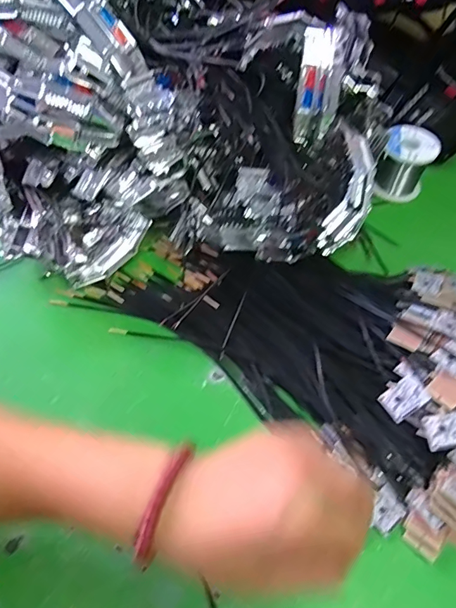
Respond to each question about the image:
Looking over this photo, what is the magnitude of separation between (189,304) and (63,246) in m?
0.140

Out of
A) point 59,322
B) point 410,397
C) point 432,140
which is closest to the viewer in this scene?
point 410,397

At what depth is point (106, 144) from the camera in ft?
1.402

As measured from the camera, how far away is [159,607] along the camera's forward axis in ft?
1.025

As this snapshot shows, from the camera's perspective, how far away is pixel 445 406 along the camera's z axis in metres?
0.356

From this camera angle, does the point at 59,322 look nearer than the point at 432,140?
Yes

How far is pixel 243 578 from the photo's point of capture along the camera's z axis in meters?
0.227

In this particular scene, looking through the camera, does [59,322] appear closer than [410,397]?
No

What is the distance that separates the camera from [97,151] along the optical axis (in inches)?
16.82

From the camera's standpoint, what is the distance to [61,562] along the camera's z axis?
1.075ft

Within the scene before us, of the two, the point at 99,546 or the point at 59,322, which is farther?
the point at 59,322

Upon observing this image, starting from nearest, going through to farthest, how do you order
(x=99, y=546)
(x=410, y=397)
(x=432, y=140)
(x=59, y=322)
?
(x=99, y=546) → (x=410, y=397) → (x=59, y=322) → (x=432, y=140)

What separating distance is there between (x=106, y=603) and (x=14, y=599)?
0.064m

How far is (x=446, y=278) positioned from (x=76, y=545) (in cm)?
40.4

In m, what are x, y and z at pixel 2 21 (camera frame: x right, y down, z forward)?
(-0.195, -0.244, 0.392)

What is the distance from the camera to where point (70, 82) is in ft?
1.292

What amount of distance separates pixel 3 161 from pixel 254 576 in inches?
17.55

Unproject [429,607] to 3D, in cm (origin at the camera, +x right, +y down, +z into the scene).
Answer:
(14.3, 21.7, 32.4)

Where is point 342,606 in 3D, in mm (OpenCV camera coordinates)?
(80, 212, 318)

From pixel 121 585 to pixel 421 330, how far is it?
0.307 m

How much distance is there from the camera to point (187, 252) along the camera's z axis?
46.4 cm

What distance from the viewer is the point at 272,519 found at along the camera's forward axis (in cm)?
22.0

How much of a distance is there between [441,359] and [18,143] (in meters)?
0.462
